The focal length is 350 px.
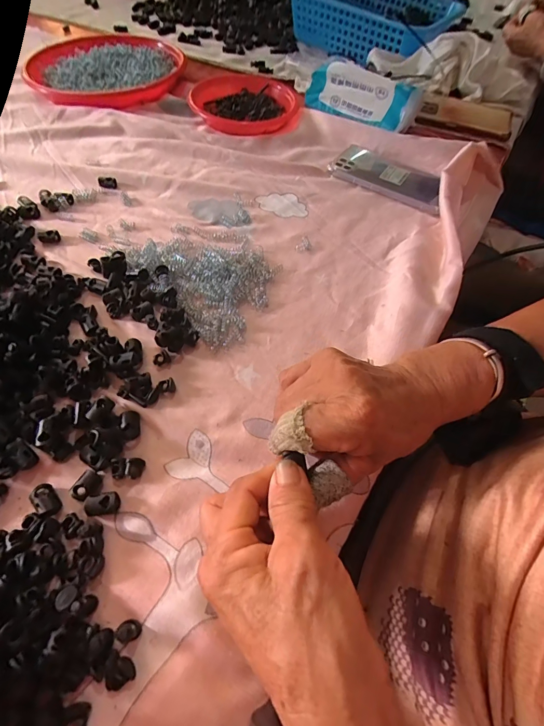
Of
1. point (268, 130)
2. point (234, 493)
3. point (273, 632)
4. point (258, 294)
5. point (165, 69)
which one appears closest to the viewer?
point (273, 632)

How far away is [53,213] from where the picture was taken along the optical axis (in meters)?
0.410

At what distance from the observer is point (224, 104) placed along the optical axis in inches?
21.90

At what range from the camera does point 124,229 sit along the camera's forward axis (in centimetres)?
39.5

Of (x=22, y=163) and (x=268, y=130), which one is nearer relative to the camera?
(x=22, y=163)

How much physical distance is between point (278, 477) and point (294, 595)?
2.39 inches

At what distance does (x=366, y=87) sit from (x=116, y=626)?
0.681 meters

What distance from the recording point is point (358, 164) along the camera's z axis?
49.0cm

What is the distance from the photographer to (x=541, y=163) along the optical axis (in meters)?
0.694

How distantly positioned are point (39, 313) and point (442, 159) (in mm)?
526

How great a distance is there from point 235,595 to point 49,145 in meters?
0.604

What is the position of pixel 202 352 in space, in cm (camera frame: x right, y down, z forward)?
(-6.1, -0.9, 31.0)

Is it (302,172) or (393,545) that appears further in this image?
(302,172)

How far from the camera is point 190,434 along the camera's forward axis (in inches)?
10.47

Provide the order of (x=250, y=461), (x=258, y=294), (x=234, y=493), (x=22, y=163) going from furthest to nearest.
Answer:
(x=22, y=163), (x=258, y=294), (x=250, y=461), (x=234, y=493)

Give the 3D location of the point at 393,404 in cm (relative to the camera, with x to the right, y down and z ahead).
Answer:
(7.2, 2.4, 20.9)

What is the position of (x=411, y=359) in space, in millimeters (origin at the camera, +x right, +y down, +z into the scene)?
(99, -2, 251)

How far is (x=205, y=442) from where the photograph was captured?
26.3cm

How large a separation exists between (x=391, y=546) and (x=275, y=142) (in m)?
0.531

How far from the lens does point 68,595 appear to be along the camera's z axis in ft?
0.666

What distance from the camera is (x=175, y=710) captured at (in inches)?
7.15

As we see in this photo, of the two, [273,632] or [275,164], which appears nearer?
[273,632]

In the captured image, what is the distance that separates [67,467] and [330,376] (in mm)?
195
